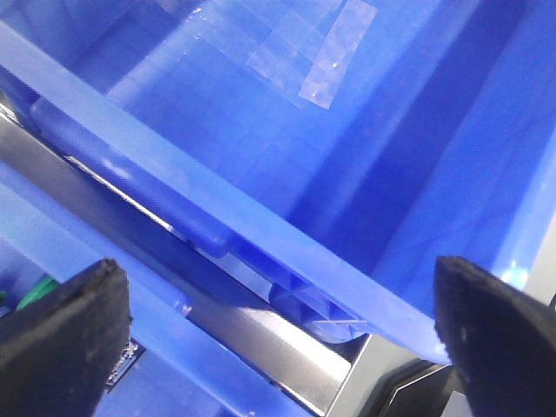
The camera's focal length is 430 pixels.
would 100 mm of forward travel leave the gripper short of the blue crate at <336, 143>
yes
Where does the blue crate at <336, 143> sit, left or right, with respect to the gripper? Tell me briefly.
Looks like right.
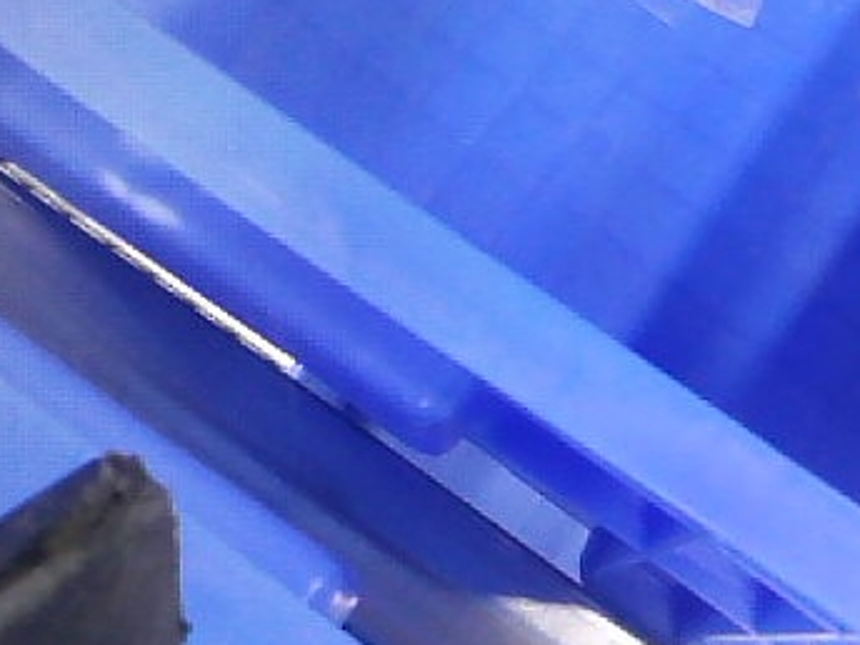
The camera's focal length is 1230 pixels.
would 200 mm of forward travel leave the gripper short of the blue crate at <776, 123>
yes
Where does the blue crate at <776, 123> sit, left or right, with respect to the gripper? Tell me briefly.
Looks like right.
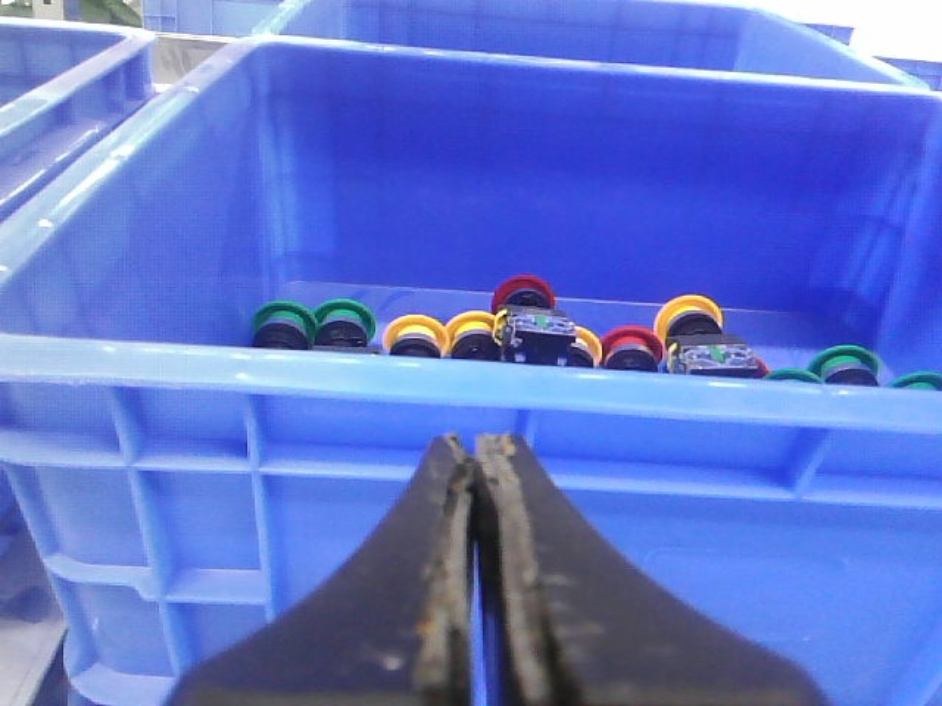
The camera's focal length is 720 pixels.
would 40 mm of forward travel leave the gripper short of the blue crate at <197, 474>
yes
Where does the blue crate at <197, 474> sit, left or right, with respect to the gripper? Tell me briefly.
Looks like left.
